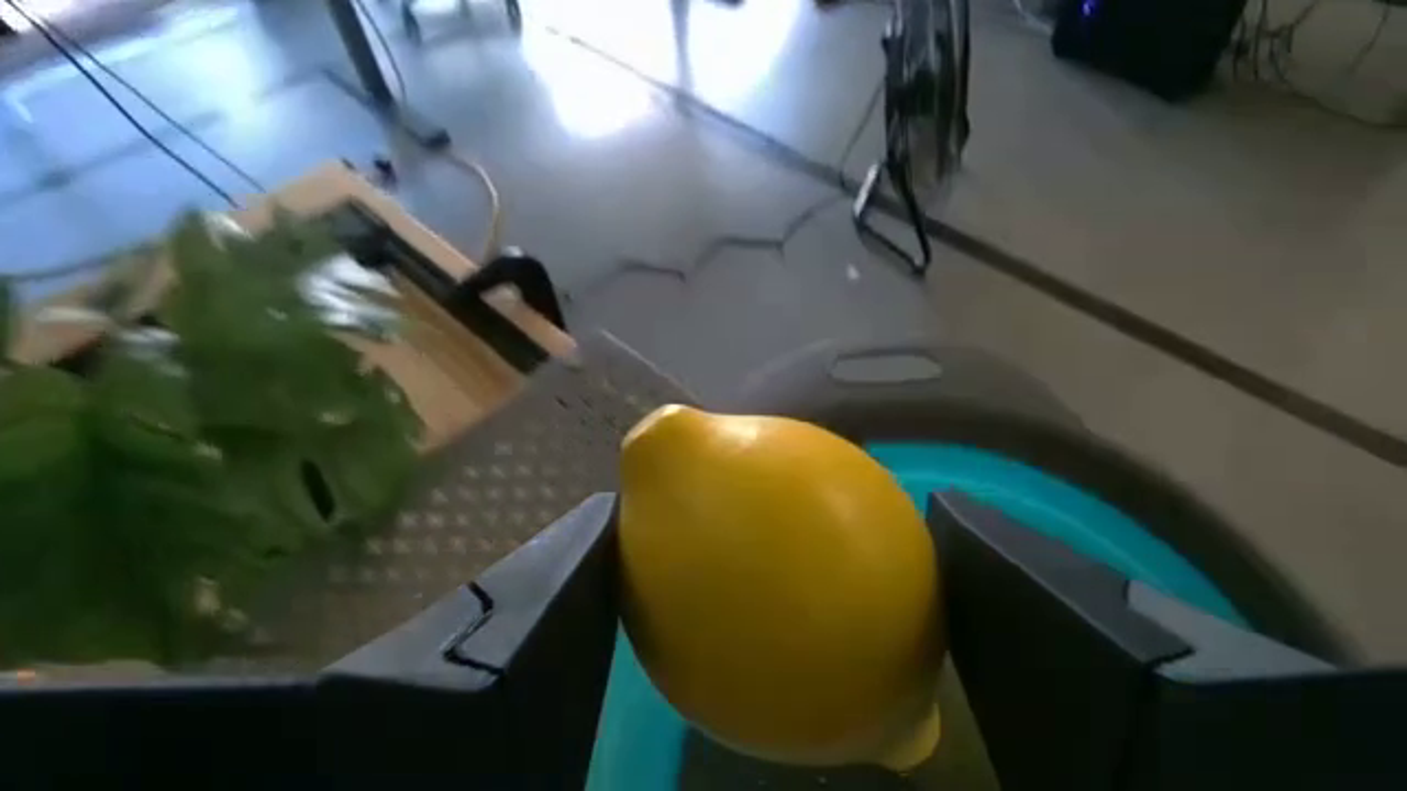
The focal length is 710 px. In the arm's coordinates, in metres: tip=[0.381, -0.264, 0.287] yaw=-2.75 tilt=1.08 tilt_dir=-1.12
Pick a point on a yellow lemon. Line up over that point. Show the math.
Yellow lemon: pixel (768, 583)
Where the gripper would land: (787, 517)
Offset right in the picture ≈ -0.003 m
Offset up in the picture ≈ -0.020 m
Picture right, in the arm's axes = (cos(yaw), sin(yaw)) = (cos(-2.75), sin(-2.75)) = (-0.924, -0.382)
Picture up, in the arm's axes = (-sin(yaw), cos(yaw)) = (0.382, -0.924)
Move = offset right × picture right + offset up × picture up = -0.003 × (-0.924, -0.382) + (-0.020) × (0.382, -0.924) = (-0.005, 0.020) m
Goal = tip + move = (0.381, -0.264) + (-0.005, 0.020) = (0.376, -0.244) m
Distance to move = √((-0.005)² + 0.020²) = 0.021 m
Lined up to begin with (within 0.02 m)? 0.021 ≥ 0.02, so no
